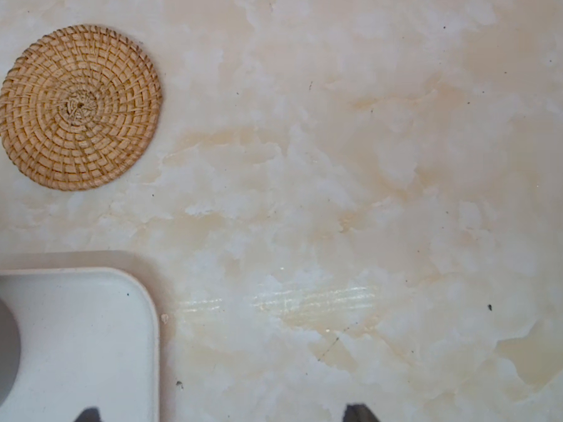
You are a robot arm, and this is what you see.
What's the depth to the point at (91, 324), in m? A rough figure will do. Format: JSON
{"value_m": 0.24}
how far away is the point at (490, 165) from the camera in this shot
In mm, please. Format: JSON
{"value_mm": 282}
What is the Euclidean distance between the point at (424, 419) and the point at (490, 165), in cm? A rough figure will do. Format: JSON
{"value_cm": 15}
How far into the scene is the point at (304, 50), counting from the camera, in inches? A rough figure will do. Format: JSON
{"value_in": 11}
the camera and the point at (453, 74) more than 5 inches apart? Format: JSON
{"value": true}
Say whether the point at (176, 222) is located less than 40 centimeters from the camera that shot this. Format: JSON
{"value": true}
